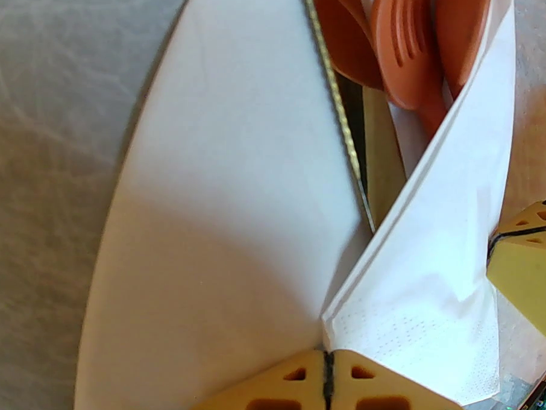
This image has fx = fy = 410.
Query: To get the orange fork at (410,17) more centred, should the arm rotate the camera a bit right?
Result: Yes.
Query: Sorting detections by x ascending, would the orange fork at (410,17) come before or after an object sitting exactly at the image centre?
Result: After.
